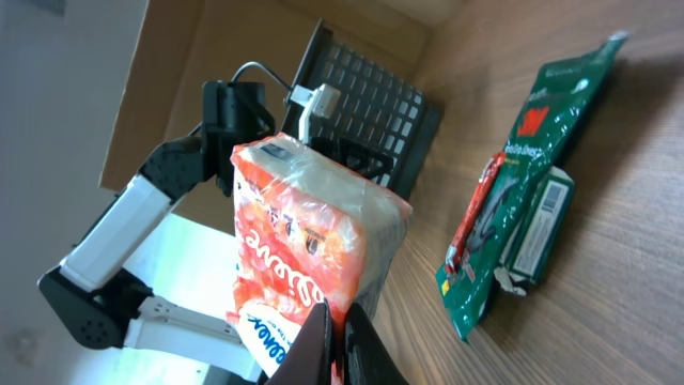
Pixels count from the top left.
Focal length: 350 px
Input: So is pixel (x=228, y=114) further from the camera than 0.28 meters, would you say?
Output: yes
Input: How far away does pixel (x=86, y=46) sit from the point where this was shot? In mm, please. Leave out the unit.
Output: 2373
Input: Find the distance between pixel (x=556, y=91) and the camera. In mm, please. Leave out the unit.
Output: 328
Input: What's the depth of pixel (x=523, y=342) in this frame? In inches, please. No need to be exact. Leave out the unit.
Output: 12
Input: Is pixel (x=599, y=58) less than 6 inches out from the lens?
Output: no
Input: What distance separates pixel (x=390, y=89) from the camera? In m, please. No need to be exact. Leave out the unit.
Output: 0.65
